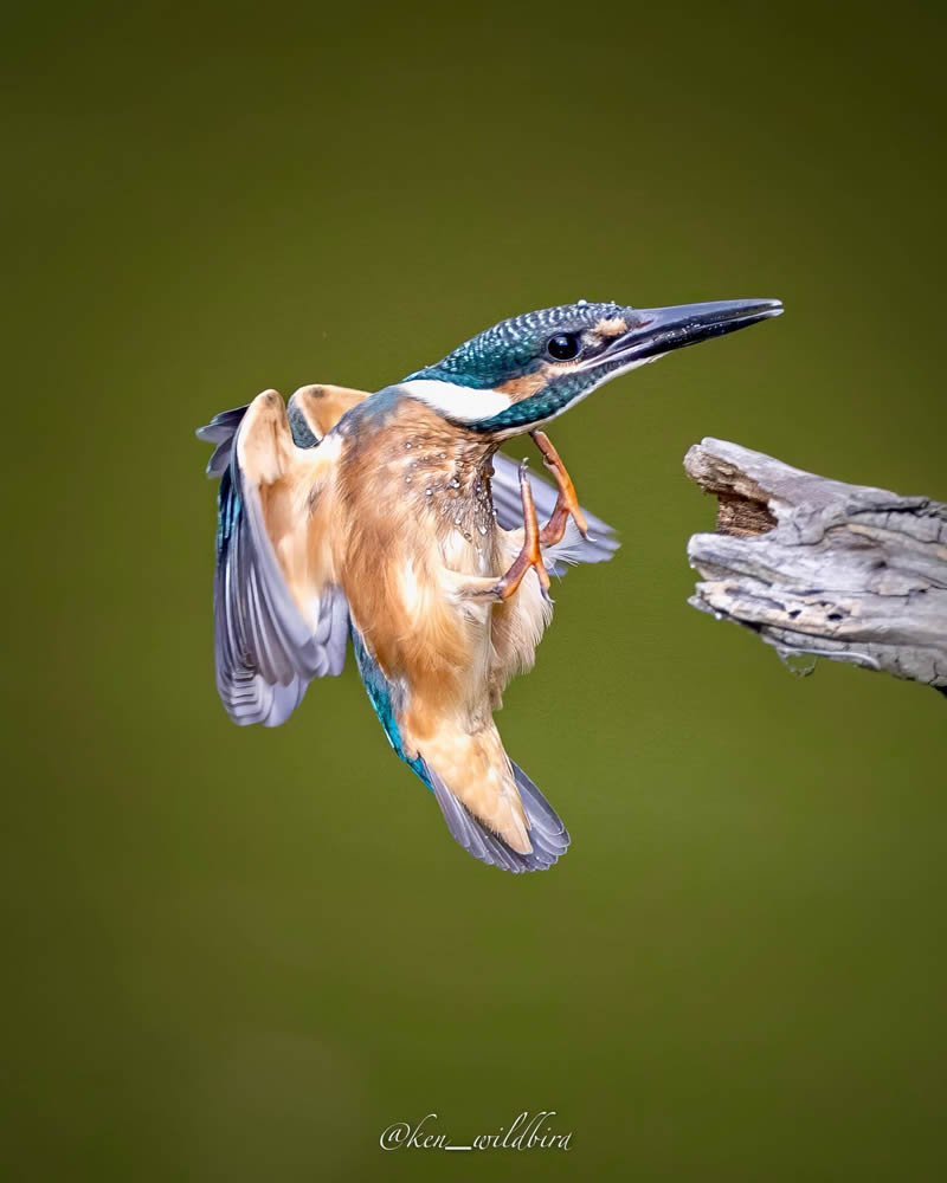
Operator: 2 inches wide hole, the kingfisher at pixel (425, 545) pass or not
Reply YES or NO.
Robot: NO
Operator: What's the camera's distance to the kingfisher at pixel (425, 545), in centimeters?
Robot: About 43.3 centimeters
